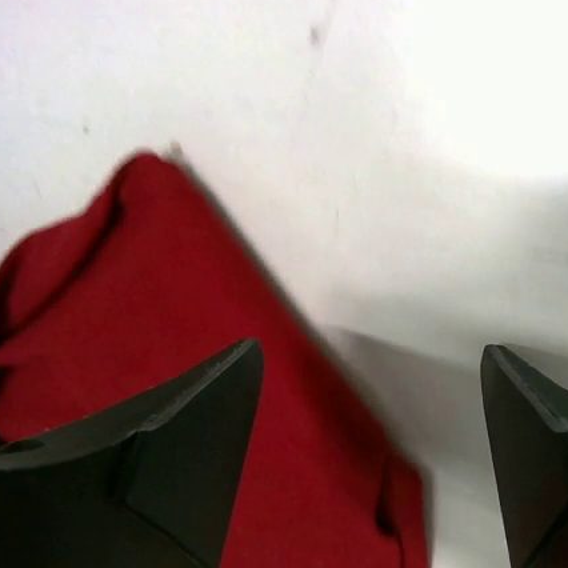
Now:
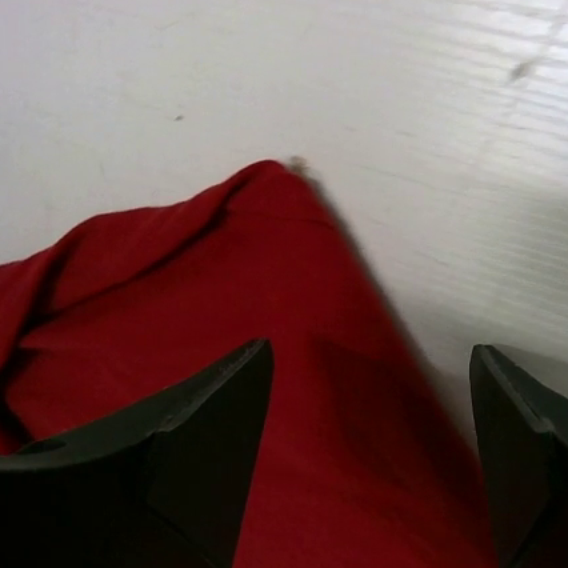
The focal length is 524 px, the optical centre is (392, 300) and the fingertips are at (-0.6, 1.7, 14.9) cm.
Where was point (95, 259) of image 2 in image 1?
[34, 266]
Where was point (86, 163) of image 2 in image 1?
[23, 185]
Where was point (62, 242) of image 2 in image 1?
[5, 261]
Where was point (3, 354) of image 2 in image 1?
out of view
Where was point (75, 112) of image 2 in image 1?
[11, 141]
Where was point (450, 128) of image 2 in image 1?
[275, 97]
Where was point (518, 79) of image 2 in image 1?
[316, 45]
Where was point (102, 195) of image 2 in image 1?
[39, 211]
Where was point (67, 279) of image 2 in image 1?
[15, 296]
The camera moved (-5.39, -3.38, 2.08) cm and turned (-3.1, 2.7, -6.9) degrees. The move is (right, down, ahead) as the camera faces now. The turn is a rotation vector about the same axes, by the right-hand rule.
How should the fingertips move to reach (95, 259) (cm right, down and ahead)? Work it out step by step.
Match in image 1: (34, 266)
Lens distortion: small
With the camera's turn undone = (34, 266) rotated by (3.1, -2.7, 6.9) degrees = (3, 190)
Disparity in x = 3 − 95 = -92 px
Pixels from centre = 3 − 392 = -389 px
Depth = (focal length × move right − pixels from centre × move ahead) / disparity = (524 × (-5.39) − (-389) × 2.08) / (-92) = (-2824.36 − (-809.12)) / (-92) = -2015.24 / (-92) = 21.9 cm
Right of the camera = (x − centre x) × depth / focal length = (95 − 392) × 21.9 / 524 = -12.4 cm
Down from the camera = (y − centre y) × depth / focal length = (259 − 300) × 21.9 / 524 = -1.7 cm
From the fingertips = (right, down, depth) − fingertips = (-12.4, -1.7, 21.9) − (-0.6, 1.7, 14.9) = (-11.8, -3.4, 7.0) cm
Between the fingers? no
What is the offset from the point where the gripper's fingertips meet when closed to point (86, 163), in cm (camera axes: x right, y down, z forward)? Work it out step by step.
Match in image 1: (23, 185)
Lens distortion: small
With the camera's turn undone = (23, 185) rotated by (3.1, -2.7, 6.9) degrees = (-2, 103)
Disparity in x = -2 − 86 = -88 px
Pixels from centre = -2 − 392 = -394 px
Depth = (focal length × move right − pixels from centre × move ahead) / disparity = (524 × (-5.39) − (-394) × 2.08) / (-88) = (-2824.36 − (-819.52)) / (-88) = -2004.84 / (-88) = 22.8 cm
Right of the camera ≈ -13.6 cm
Down from the camera ≈ -6.0 cm
From the fingertips = (right, down, depth) − fingertips = (-13.6, -6.0, 22.8) − (-0.6, 1.7, 14.9) = (-13.0, -7.7, 7.9) cm
Between the fingers? no
